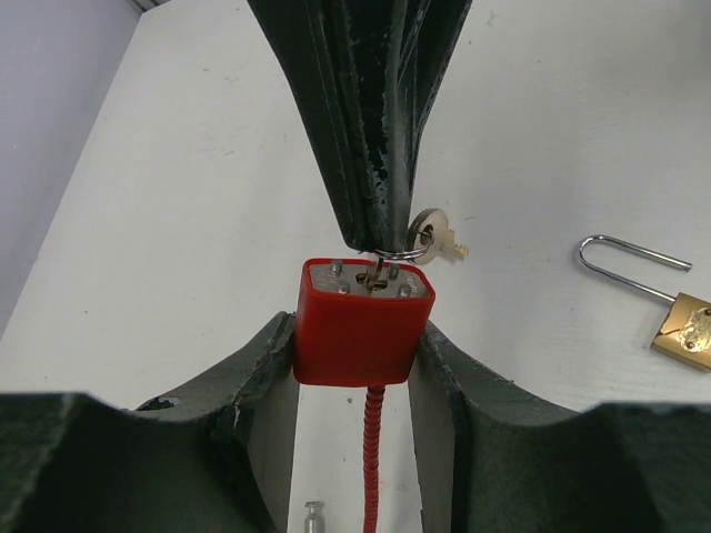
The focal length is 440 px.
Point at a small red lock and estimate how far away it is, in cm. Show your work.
Pixel: (359, 335)
Edge pixels: (296, 318), (424, 330)
Apparent span = √((424 − 296)² + (330 − 318)²) = 129 px
Actual span ≈ 3.3 cm
Distance from the camera = focal length × actual span ÷ apparent span = 440 × 3.3 ÷ 129 = 11.3 cm
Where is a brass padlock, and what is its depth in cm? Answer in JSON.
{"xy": [682, 338], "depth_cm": 20.3}
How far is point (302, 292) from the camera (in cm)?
11.0
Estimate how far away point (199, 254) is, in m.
0.397
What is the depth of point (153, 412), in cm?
6.4
